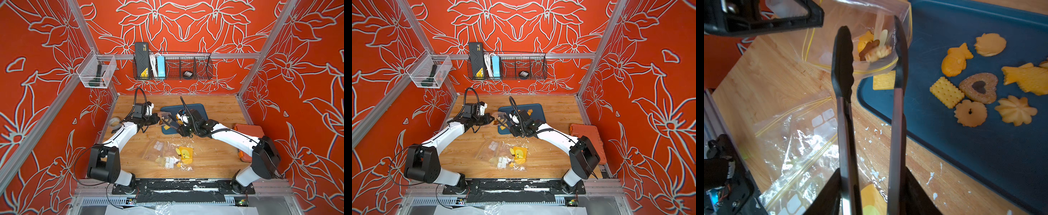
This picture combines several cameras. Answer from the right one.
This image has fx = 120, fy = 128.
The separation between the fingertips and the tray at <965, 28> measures 0.290 m.
